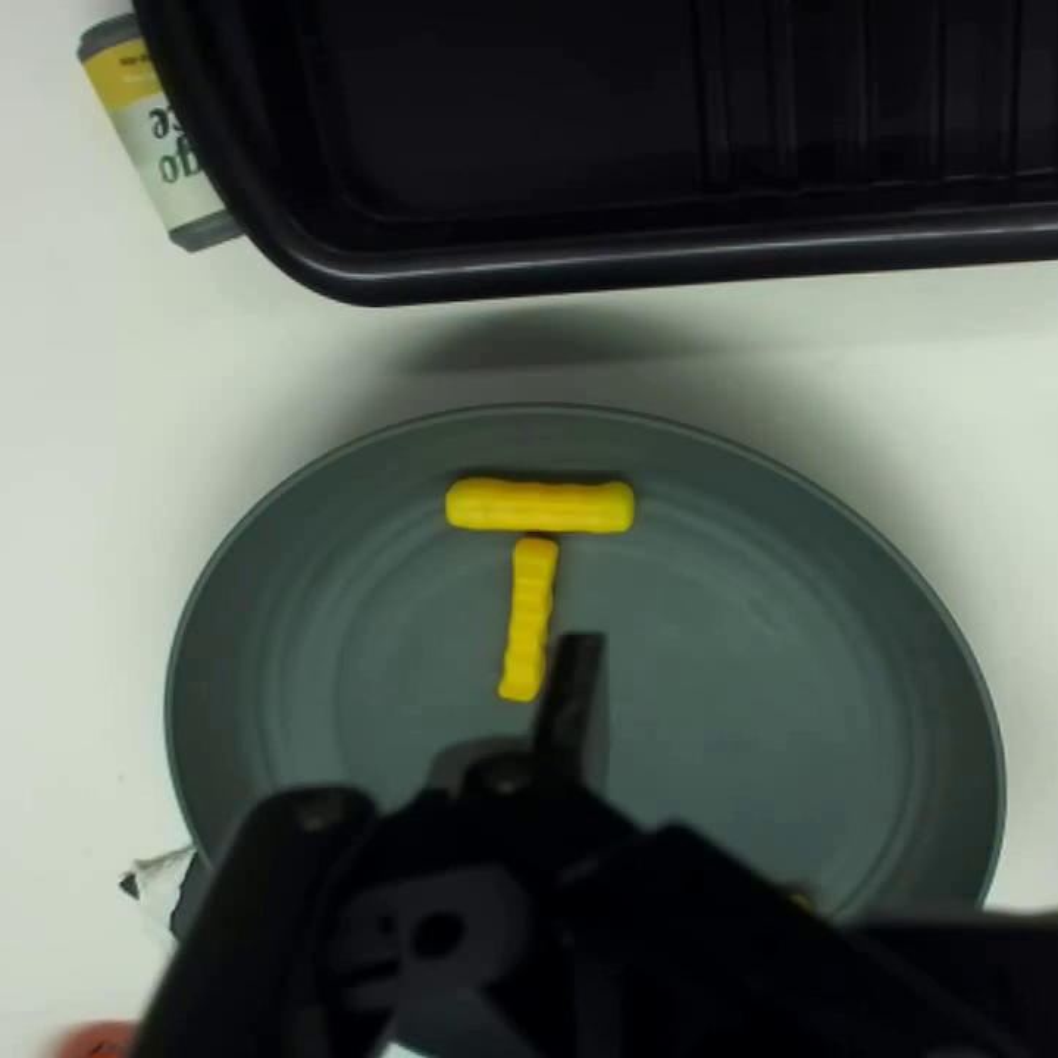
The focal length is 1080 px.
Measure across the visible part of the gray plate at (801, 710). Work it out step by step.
Actual size: about 22.5 cm
Opposite edges: (183, 614), (984, 685)
Apparent size = sqrt((984 - 183)^2 + (685 - 614)^2) = 804 px
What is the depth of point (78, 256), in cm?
30.5
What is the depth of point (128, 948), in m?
0.426
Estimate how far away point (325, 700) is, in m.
0.346
